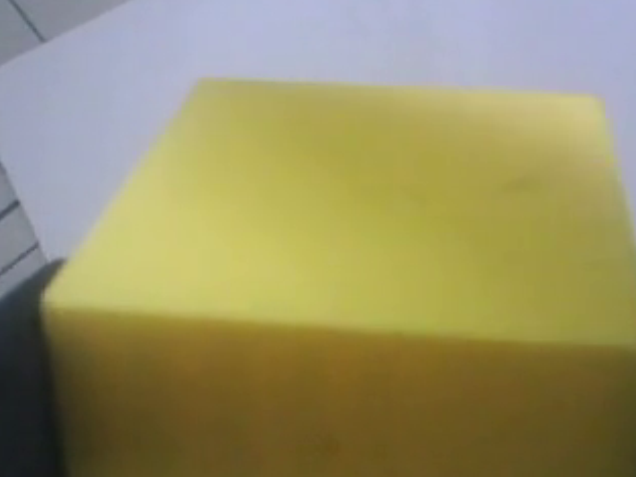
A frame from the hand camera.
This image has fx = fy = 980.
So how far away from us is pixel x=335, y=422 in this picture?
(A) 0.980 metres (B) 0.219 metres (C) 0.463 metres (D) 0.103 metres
(D)
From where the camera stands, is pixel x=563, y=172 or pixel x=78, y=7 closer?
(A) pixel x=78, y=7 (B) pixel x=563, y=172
(B)
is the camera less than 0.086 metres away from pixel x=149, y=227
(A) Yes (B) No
(B)
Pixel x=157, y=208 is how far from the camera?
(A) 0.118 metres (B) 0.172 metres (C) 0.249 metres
(A)
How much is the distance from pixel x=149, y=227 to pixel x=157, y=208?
0.004 metres
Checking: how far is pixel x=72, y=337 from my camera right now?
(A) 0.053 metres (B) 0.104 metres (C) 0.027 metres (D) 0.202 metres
(B)
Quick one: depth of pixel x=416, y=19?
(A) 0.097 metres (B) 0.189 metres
(B)
